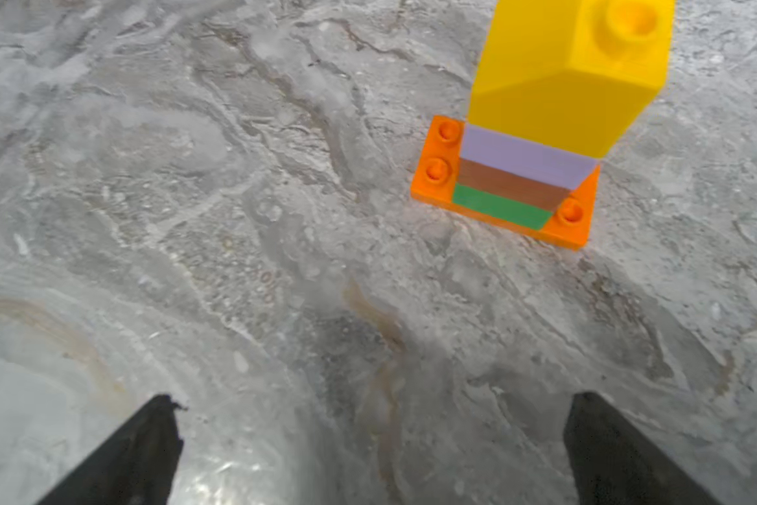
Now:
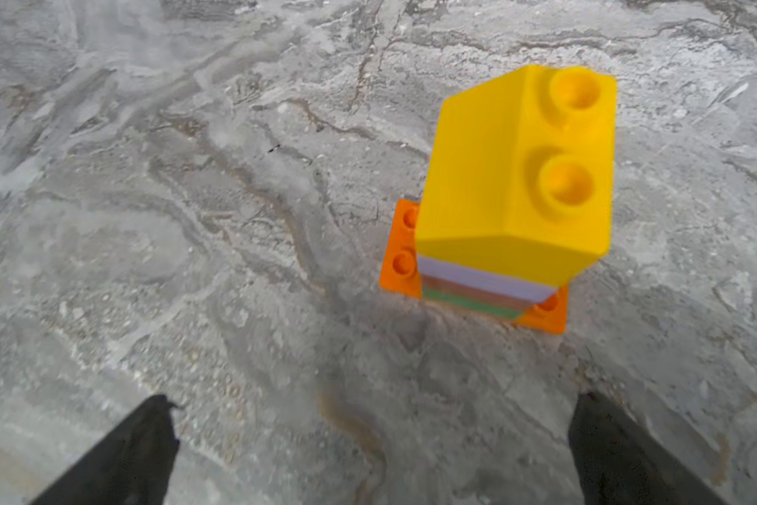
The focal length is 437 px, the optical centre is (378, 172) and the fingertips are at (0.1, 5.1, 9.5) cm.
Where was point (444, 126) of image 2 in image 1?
out of view
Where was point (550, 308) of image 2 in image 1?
[575, 220]
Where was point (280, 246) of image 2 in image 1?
[315, 152]
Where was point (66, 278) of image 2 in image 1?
[109, 165]
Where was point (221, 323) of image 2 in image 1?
[256, 216]
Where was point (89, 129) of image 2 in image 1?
[134, 33]
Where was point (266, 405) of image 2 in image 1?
[294, 291]
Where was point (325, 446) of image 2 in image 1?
[349, 331]
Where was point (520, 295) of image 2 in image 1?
[556, 179]
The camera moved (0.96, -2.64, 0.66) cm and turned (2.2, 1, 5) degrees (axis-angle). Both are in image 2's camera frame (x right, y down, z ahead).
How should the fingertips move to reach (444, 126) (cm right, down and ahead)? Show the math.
Same point in image 1: out of view, so can't triangulate
Depth by eye ≈ 10.9 cm
Right of the camera = (x − centre x) × depth / focal length = (444 − 378) × 10.9 / 437 = 1.6 cm
Down from the camera = (y − centre y) × depth / focal length = (126 − 172) × 10.9 / 437 = -1.1 cm
From the fingertips = (right, down, depth) − fingertips = (1.6, -1.1, 10.9) − (0.1, 5.1, 9.5) = (1.5, -6.2, 1.4) cm
Between the fingers? no
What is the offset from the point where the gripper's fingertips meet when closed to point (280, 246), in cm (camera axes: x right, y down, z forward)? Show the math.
Same point in image 1: (315, 152)
Lens distortion: small, but non-square pixels can throw off triangulation
Depth by eye ≈ 17.7 cm
Right of the camera ≈ -4.0 cm
Down from the camera ≈ 2.8 cm
From the fingertips = (right, down, depth) − fingertips = (-4.0, 2.8, 17.7) − (0.1, 5.1, 9.5) = (-4.1, -2.3, 8.2) cm
Between the fingers? no
